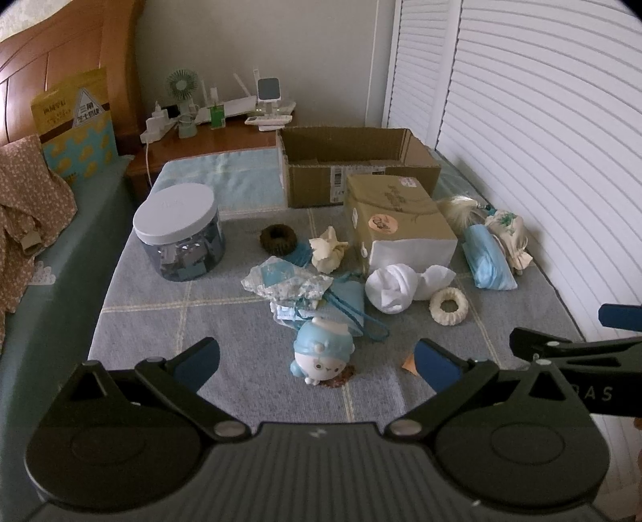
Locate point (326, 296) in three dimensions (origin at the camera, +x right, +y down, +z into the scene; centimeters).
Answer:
(0.8, 2.2, 24.4)

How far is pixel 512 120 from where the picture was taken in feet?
1.18

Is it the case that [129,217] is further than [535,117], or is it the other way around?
[129,217]

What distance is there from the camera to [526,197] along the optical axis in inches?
14.50

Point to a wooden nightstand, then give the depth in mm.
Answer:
(208,140), 733 mm

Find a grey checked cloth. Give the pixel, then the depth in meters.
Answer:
(168, 321), 0.276 meters

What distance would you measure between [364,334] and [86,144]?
870 mm

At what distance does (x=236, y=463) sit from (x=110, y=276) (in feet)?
2.46

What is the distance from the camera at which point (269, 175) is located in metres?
0.47

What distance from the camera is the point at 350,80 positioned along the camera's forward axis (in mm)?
923

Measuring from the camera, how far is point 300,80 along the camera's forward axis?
0.90 metres

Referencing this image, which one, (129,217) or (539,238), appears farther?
(129,217)

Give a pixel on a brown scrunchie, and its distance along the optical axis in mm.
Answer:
(277,238), 360 mm

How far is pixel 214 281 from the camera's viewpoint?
1.035 ft

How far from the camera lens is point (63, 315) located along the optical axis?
42.4 cm

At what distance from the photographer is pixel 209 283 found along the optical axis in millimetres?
313

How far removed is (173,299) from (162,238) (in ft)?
0.23

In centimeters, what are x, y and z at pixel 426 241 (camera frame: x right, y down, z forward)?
(10.8, -2.7, 28.1)

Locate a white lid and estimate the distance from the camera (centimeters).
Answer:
[178,233], 27.0 centimeters

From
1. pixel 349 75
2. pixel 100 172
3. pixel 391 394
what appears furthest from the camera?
pixel 349 75

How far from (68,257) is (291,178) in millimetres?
496
